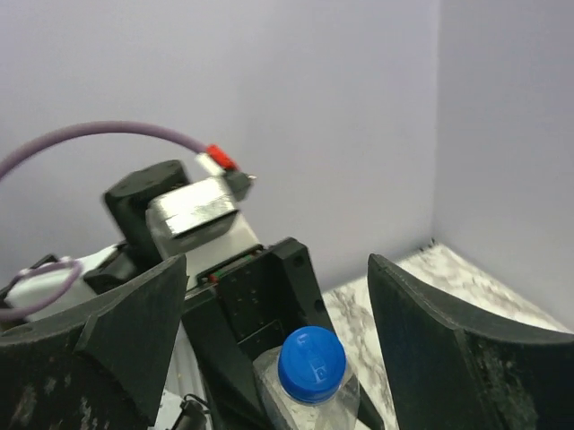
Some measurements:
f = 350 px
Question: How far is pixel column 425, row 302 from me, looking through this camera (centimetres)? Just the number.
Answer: 9.0

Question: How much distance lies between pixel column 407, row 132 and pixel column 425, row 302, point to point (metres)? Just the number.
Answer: 0.844

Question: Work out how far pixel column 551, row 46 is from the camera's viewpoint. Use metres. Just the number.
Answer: 0.583

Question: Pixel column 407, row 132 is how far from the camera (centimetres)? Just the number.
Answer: 86.0

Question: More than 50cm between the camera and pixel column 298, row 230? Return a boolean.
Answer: True

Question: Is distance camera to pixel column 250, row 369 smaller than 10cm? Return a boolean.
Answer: False

